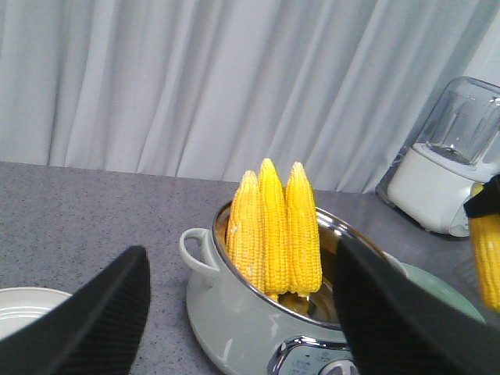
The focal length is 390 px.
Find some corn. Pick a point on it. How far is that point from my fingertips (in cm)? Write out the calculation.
Where the fingertips would meet: pixel (242, 267), depth: about 12.0 cm
Corn: pixel (306, 273), depth: about 49.6 cm
Ahead = object depth - fingertip depth = 49.6 - 12.0 = 37.6 cm
Right of the fingertips: about 8.3 cm
Down from the fingertips: about 10.1 cm
Straight-line distance = sqrt(ahead^2 + right^2 + down^2) = sqrt(37.6^2 + 8.3^2 + 10.1^2) = 39.8 cm
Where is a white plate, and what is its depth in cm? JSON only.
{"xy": [23, 305], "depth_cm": 42.4}
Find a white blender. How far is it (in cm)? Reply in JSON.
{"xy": [454, 154], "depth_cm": 96.9}
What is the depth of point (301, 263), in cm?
50.0
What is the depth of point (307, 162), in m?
0.939
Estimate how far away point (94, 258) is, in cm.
54.5
